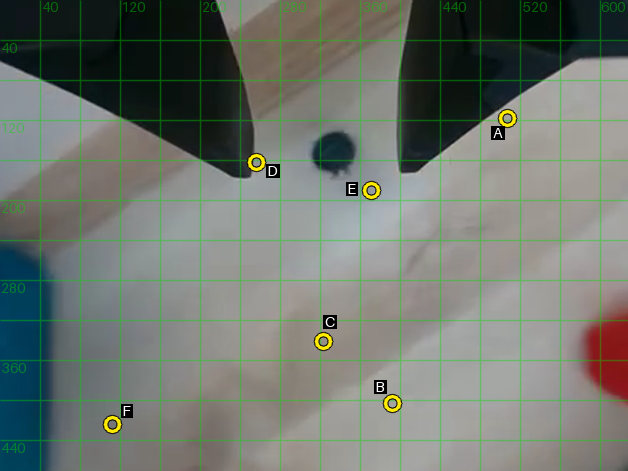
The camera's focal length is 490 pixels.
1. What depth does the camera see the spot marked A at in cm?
around 17.2 cm
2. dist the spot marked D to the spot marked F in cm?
around 12.0 cm
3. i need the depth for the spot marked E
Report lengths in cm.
around 18.0 cm
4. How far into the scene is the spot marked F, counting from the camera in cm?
around 20.4 cm
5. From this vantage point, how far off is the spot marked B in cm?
around 19.1 cm
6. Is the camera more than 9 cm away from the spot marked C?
yes
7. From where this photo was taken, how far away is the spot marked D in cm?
around 18.3 cm
